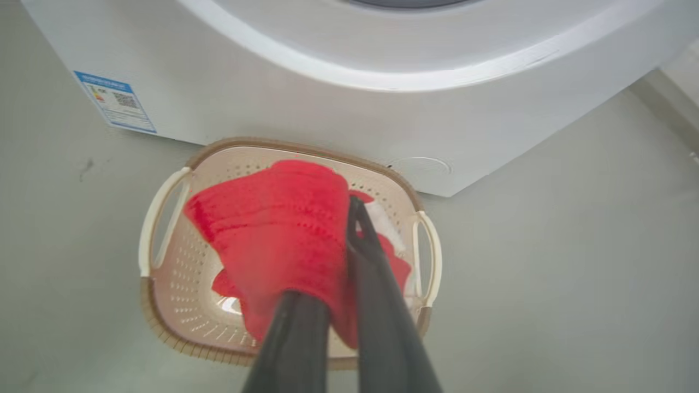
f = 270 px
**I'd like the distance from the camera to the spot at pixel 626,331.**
Estimated at 21.9 inches.

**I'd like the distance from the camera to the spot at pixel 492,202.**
Estimated at 23.8 inches.

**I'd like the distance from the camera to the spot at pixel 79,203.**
Estimated at 15.5 inches.

